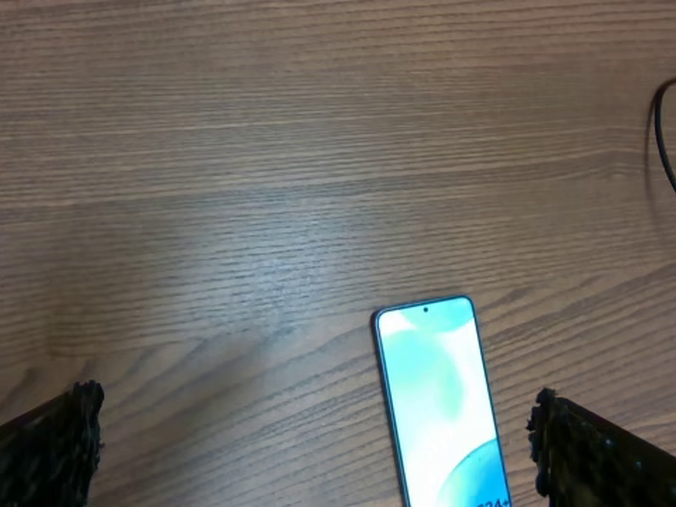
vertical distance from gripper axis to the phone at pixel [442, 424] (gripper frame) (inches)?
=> down by 6.5
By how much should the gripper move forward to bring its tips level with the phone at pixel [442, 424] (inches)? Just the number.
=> 6.1
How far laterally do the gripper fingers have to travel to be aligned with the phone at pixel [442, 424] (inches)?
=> right by 3.2
